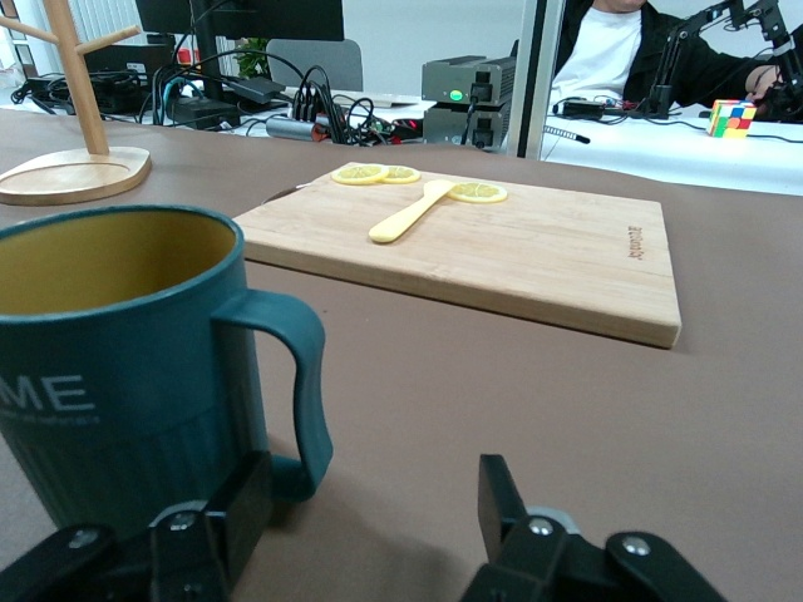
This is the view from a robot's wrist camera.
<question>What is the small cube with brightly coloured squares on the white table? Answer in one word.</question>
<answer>Puzzle</answer>
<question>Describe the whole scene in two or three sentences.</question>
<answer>A brown table holds a teal mug, a wooden board with lemon slices and a small pale yellow utensil, and the base of a wooden stand, with black gripper fingers at the bottom edge. Behind it are desks with a monitor, tangled cables and grey electronic boxes, and a person in a dark jacket sits at the right.</answer>
<question>I want to point straight at the wooden cutting board near [566, 256]. In my camera view, up or down?</question>
<answer>up</answer>
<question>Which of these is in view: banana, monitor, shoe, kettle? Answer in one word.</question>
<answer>Monitor</answer>
<question>How close are the fingertips to the dark teal cup near [112, 375], distance-wise in m? Leave out the unit.</question>
<answer>0.089</answer>
<question>What's the approach-axis offset to the wooden cutting board near [566, 256] from the fingertips in m? Leave out the unit.</question>
<answer>0.189</answer>
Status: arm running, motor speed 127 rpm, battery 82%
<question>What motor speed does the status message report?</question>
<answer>127 rpm</answer>
